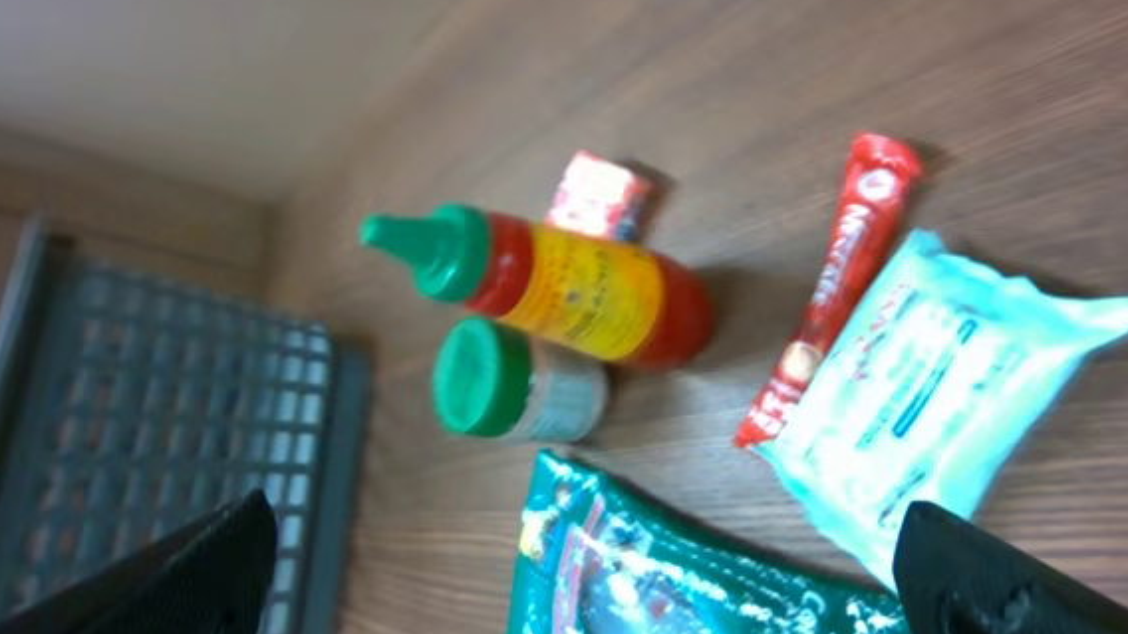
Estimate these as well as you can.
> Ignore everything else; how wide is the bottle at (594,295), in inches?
1.8 in.
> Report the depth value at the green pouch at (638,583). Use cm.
31.8 cm.
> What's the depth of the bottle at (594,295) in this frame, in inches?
11.2 in.
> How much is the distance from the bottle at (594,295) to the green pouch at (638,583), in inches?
5.8 in.
